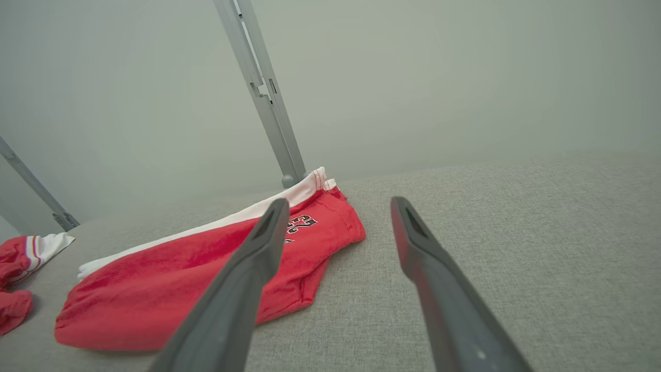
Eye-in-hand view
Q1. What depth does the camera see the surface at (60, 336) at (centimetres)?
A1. 20.0 cm or so.

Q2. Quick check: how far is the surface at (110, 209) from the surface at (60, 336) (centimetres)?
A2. Roughly 97.6 cm in a straight line.

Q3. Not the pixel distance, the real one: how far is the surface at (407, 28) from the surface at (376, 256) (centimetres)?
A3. I'd say 48.3 cm.

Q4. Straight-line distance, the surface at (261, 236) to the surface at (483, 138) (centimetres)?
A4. Somewhere around 66.1 cm.

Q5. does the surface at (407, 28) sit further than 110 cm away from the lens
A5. No

